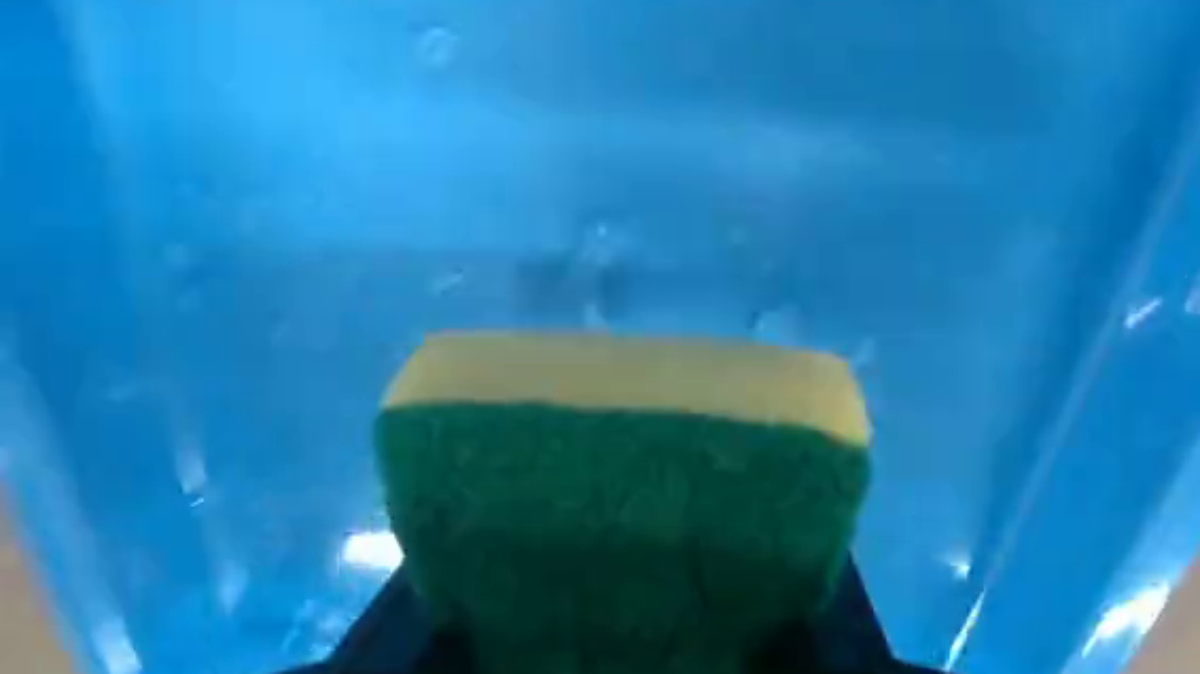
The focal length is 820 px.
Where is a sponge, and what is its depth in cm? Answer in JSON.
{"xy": [620, 511], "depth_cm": 10.6}
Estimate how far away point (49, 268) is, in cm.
16.2
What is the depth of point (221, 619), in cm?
23.2
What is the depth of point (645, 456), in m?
0.10
